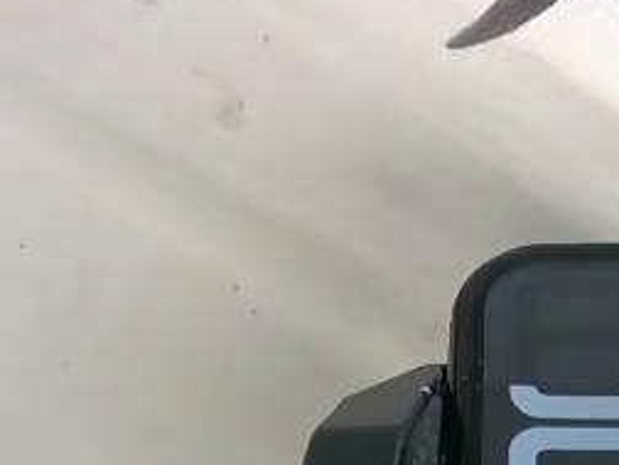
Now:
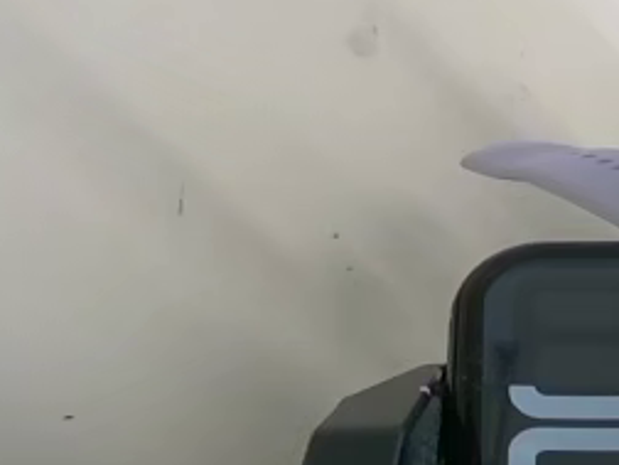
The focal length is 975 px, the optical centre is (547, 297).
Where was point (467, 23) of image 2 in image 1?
[331, 79]
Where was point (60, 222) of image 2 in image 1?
out of view
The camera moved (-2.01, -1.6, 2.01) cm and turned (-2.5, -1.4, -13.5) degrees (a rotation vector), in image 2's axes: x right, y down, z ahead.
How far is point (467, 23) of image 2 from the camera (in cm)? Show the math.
Same point in image 1: (331, 79)
Lens distortion: small
With the camera's turn undone = (331, 79) rotated by (2.5, 1.4, 13.5) degrees = (415, -7)
Disparity in x = 415 - 467 = -52 px
Pixels from centre = 415 - 547 = -132 px
Depth = (focal length * move right - pixels from centre * move ahead) / disparity = (975 * (-2.01) - (-132) * 2.01) / (-52) = (-1959.75 - (-265.32)) / (-52) = -1694.43 / (-52) = 32.6 cm
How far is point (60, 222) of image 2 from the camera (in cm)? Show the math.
Same point in image 1: out of view, so can't triangulate
Depth ~ 18.4 cm
